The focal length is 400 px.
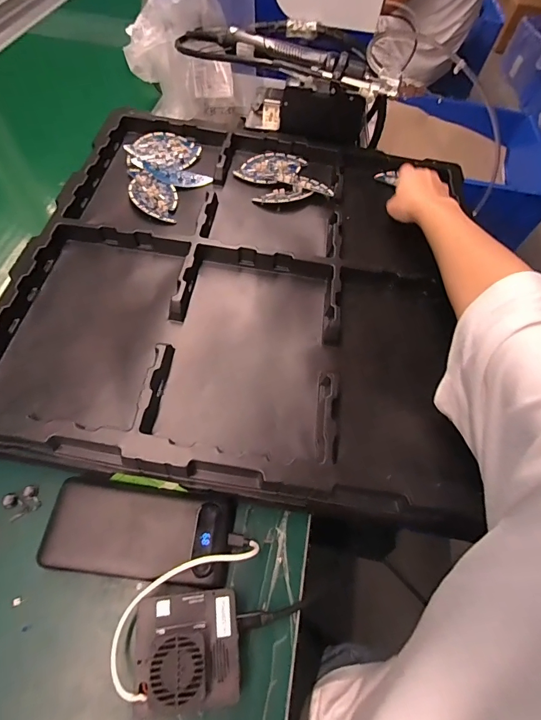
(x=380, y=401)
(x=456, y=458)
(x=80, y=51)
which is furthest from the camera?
(x=80, y=51)

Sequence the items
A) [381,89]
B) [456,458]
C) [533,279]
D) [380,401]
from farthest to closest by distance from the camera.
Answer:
[381,89], [380,401], [456,458], [533,279]

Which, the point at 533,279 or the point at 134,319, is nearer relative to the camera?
the point at 533,279

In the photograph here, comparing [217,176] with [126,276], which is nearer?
[126,276]

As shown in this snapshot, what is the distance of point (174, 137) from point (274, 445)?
470 mm

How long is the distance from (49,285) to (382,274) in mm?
377

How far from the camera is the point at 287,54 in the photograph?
1.730ft

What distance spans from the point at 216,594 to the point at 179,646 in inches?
1.66

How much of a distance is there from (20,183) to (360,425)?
1157mm

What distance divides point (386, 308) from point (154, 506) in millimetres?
314

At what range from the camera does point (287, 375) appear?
1.337 ft

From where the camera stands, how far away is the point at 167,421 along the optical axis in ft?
1.211

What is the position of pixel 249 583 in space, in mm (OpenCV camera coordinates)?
(-20, 196, 367)

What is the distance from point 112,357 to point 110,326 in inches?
1.42

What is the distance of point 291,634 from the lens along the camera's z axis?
0.352m

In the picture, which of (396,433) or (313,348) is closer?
(396,433)

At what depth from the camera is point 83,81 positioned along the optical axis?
89.6cm

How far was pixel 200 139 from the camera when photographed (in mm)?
576

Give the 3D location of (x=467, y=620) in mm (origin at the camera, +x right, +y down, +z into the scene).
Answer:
(115, 152, 251)

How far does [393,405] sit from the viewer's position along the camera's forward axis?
0.393 metres

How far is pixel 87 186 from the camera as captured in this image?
0.489 m

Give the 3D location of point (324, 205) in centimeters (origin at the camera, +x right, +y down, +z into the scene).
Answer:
(7.5, -21.5, 53.8)

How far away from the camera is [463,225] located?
40.5cm
